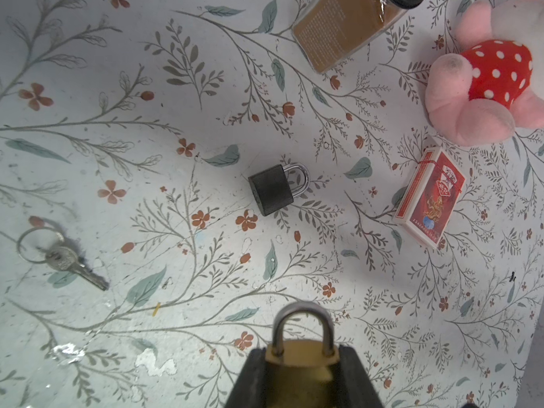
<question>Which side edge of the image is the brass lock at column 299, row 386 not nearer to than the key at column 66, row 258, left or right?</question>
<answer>left</answer>
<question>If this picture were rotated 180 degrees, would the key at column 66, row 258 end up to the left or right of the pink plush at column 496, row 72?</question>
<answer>right</answer>
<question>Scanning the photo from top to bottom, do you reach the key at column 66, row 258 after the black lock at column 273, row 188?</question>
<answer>yes</answer>
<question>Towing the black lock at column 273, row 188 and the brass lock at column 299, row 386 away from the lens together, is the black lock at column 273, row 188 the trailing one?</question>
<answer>no</answer>
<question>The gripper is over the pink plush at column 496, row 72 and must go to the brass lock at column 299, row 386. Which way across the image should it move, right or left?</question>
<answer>left</answer>
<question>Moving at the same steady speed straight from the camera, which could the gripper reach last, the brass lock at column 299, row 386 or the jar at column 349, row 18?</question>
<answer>the jar</answer>
